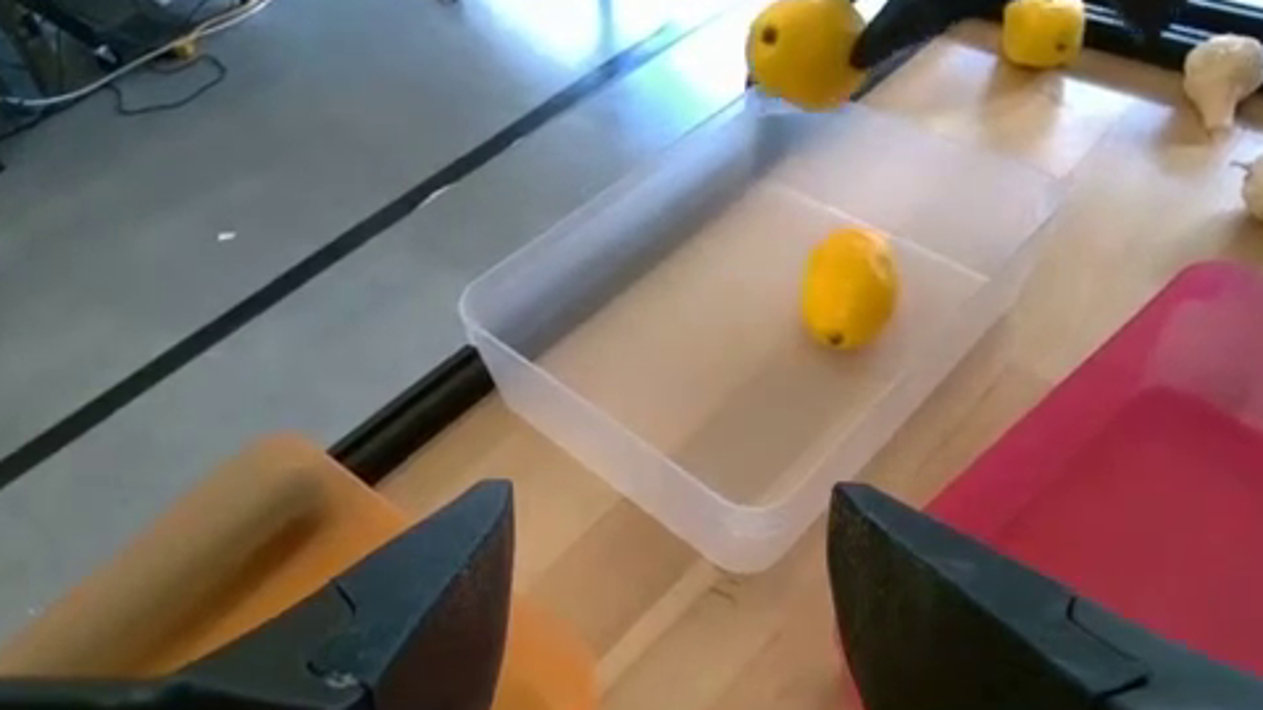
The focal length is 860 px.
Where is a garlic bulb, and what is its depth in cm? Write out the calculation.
Position in the image: (1227, 59)
Edges: (1189, 52), (1246, 95)
Size in the image = √((1246 - 1189)² + (95 - 52)²) = 71 px
Actual size ≈ 4.3 cm
Depth = focal length × actual size / size in the image = 860 × 4.3 / 71 = 52.1 cm
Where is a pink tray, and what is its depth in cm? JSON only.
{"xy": [1198, 485], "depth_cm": 36.8}
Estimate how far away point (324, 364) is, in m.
1.703
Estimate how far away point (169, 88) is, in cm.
252.4
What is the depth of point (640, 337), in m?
0.462
